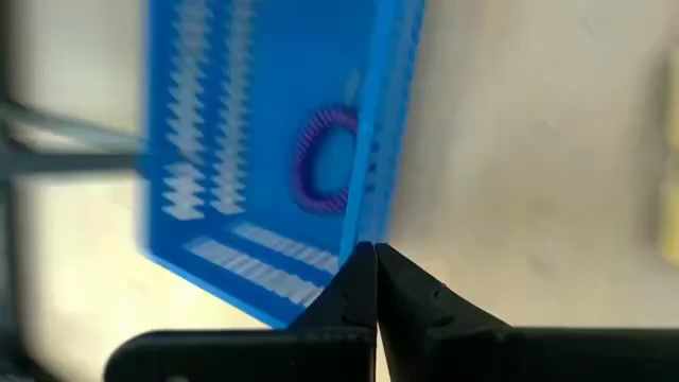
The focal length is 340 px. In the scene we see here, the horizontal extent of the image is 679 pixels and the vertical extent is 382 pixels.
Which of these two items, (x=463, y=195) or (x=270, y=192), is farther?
(x=270, y=192)

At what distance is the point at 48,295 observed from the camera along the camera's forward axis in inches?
14.05

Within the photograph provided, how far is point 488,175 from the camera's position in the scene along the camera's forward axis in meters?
0.141

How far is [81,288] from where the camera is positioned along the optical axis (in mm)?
321

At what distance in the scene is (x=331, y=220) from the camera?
0.172 metres

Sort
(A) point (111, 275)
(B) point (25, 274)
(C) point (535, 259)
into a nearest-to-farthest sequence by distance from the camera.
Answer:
1. (C) point (535, 259)
2. (A) point (111, 275)
3. (B) point (25, 274)

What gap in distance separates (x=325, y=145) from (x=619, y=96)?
0.382 feet

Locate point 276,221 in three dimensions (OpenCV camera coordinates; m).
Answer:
(-0.036, 0.015, 0.188)

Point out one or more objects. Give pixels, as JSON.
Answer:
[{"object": "purple ring", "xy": [317, 160]}]

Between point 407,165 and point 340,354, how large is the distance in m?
0.128

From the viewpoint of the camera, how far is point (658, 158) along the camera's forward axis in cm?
11.5

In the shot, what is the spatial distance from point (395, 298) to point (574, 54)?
0.364ft

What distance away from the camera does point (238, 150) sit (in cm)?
19.0

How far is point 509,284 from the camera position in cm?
14.4

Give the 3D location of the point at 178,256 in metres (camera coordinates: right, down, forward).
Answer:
(-0.081, 0.031, 0.169)

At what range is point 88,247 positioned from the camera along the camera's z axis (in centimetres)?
30.2

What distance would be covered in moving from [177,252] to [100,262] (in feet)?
0.599

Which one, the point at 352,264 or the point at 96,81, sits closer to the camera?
the point at 352,264
